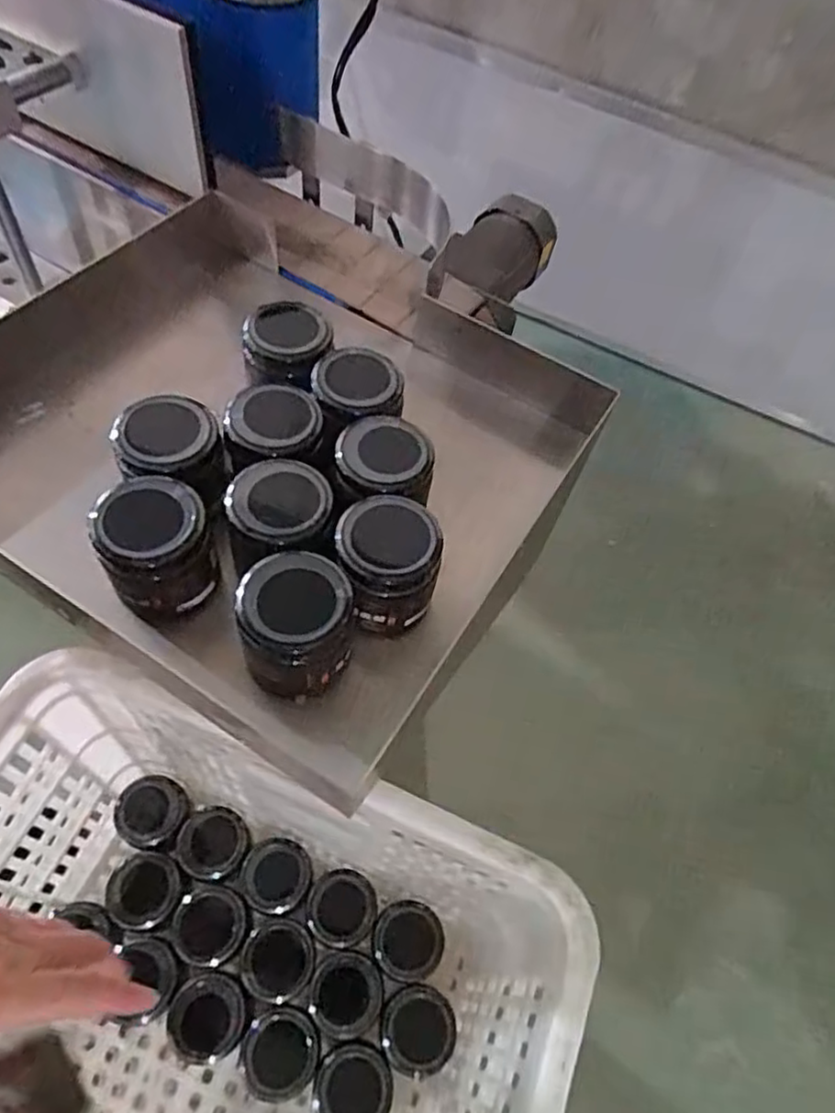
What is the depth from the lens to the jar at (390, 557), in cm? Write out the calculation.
Edges: (389, 495), (389, 637)
Actual size parallel to the image plane ≈ 9.3 cm
Size in pixels = 637 − 495 = 142 px
Focal length ≈ 670 px
Distance from the camera = focal length × actual size / size in pixels = 670 × 9.3 / 142 = 43.9 cm
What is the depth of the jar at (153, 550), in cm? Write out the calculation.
Edges: (153, 476), (153, 624)
Actual size parallel to the image plane ≈ 9.3 cm
Size in pixels = 624 − 476 = 148 px
Distance from the camera = focal length × actual size / size in pixels = 670 × 9.3 / 148 = 42.1 cm
